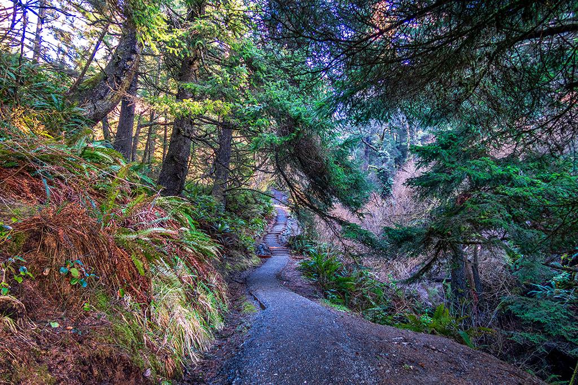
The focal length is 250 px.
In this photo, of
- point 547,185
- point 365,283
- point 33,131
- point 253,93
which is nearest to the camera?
point 33,131

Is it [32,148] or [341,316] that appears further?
[341,316]

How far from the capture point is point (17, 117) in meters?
3.11

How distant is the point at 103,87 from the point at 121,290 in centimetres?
403

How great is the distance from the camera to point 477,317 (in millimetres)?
7633

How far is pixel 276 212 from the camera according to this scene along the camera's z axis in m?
21.3

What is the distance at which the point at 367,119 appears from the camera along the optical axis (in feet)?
11.3

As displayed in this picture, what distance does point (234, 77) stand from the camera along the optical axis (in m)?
5.77

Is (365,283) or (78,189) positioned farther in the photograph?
(365,283)

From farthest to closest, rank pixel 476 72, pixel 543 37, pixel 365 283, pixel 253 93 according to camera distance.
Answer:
pixel 365 283 > pixel 253 93 > pixel 476 72 > pixel 543 37

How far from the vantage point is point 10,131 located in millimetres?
2742

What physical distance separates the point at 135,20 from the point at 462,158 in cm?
681

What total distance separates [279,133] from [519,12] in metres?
4.05

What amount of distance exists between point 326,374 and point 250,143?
5.28 metres

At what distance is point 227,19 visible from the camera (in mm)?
3559

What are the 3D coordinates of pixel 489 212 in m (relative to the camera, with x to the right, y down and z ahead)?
(3.30, 0.33, 4.11)

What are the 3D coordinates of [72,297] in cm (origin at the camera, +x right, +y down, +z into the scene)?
(-177, 86, 204)

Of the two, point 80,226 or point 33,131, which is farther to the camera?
point 33,131

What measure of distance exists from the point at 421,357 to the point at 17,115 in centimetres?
564

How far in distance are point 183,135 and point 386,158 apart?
19.6 metres

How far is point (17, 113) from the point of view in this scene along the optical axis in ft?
10.2

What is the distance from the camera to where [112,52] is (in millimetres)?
5551

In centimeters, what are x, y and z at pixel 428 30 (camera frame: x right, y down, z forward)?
(119, -139, 214)
